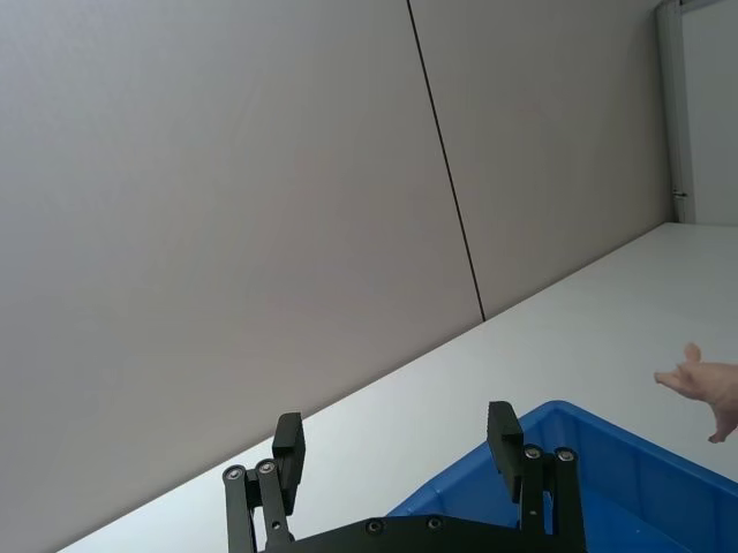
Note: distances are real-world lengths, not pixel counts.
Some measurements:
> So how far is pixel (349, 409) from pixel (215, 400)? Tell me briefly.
Roughly 15.2 cm in a straight line.
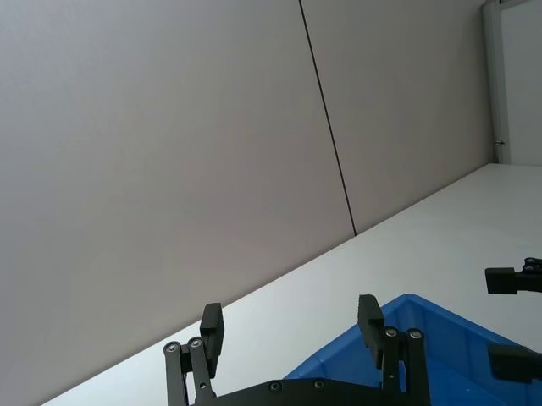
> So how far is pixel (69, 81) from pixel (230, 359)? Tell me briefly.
Roughly 40.7 cm in a straight line.
